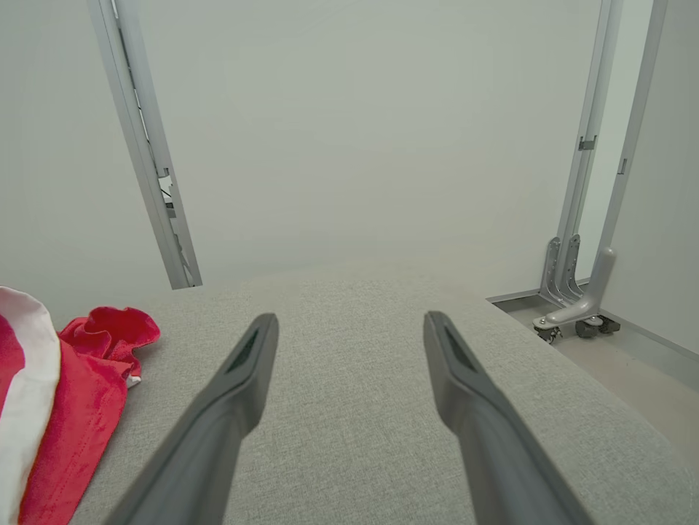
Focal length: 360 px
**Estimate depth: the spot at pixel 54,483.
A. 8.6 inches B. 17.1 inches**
A

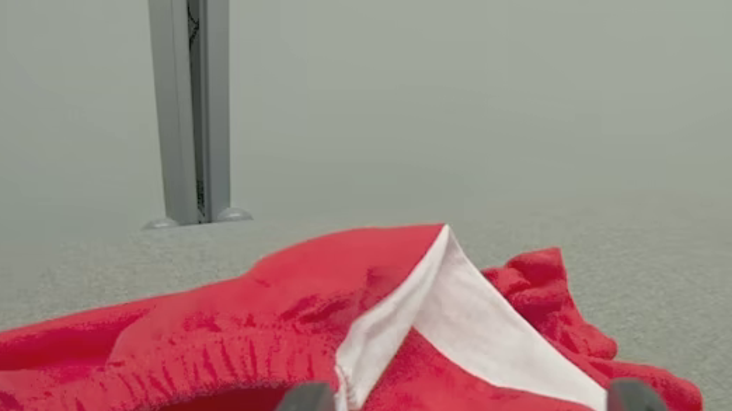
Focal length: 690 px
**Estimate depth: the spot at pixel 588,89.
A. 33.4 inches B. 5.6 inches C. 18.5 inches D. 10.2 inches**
A

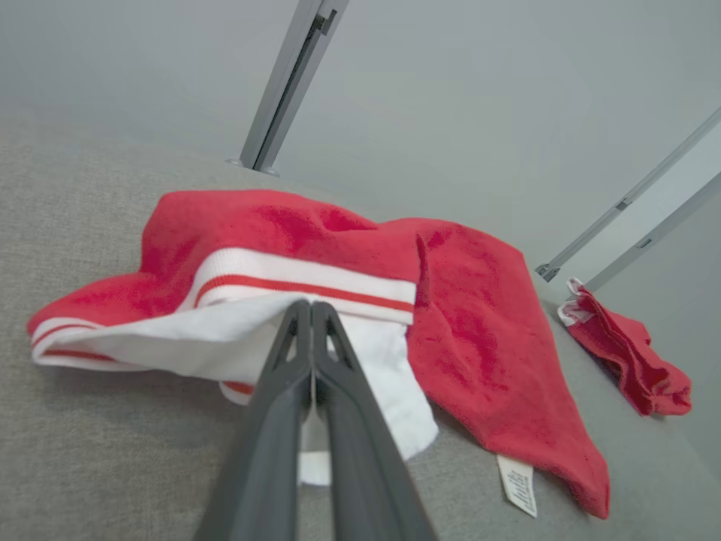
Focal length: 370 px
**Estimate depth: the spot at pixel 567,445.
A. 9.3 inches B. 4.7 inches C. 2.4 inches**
A

